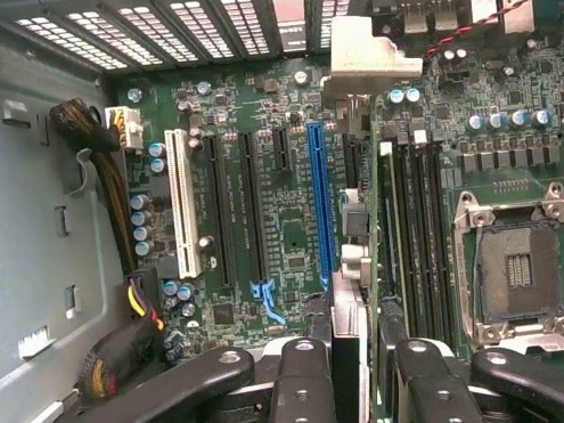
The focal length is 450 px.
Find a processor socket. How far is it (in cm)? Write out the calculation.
Position in the image: (520, 269)
Edge pixels: (512, 205), (524, 336)
Size in pixels = sqrt((524 - 512)^2 + (336 - 205)^2) = 132 px
Physical size ≈ 8.0 cm
Depth = focal length * physical size / size in pixels = 450 * 8.0 / 132 = 27.3 cm
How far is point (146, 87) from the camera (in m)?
0.267
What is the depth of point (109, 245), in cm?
25.3
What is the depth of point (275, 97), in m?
0.270
